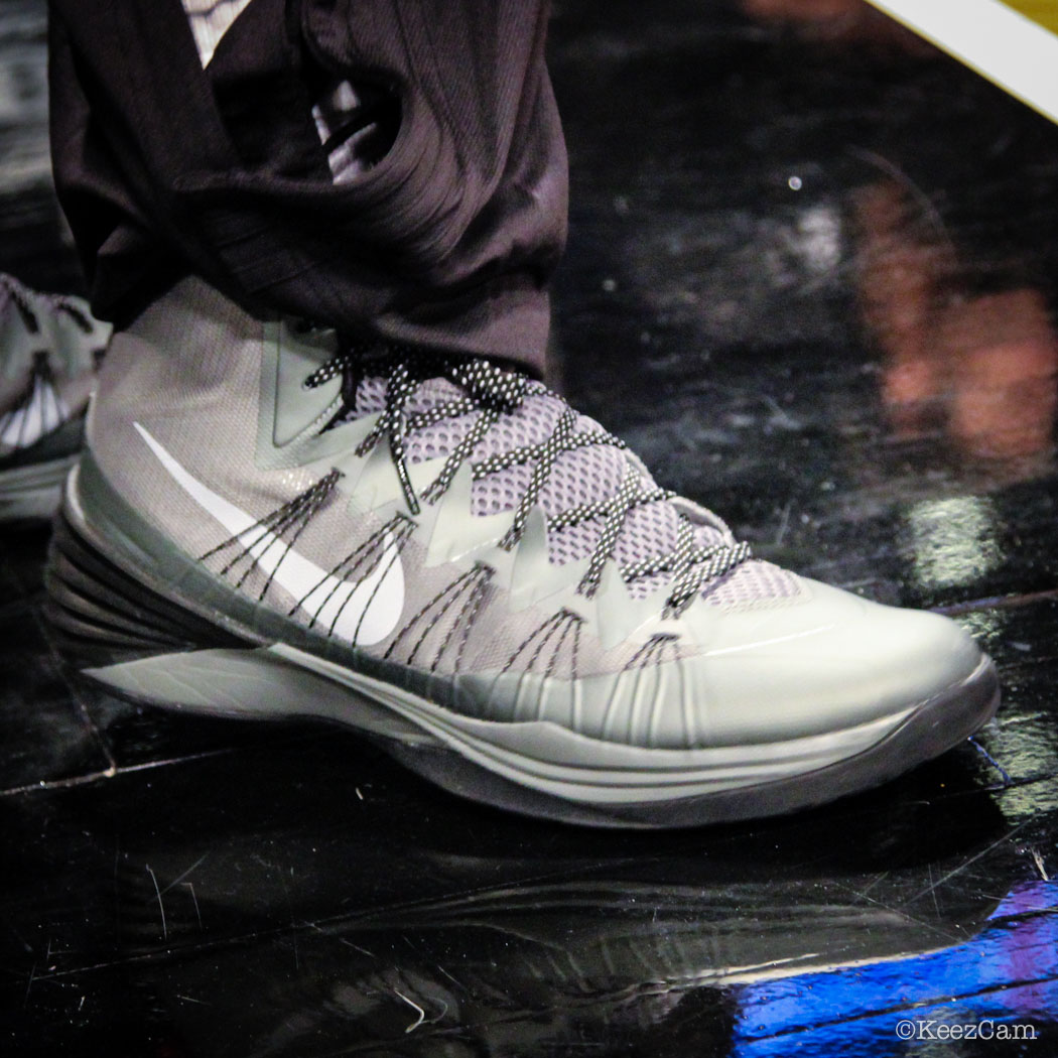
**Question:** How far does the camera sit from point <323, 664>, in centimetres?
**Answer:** about 67.3 centimetres

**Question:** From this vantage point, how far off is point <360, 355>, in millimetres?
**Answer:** about 660 millimetres

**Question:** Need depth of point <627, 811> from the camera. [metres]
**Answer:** about 0.649 metres

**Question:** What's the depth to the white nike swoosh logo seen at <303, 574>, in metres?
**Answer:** about 0.667 metres

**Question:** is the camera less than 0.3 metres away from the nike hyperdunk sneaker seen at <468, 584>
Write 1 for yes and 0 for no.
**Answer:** 0

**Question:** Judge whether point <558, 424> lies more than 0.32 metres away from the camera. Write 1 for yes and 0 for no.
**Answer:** 1

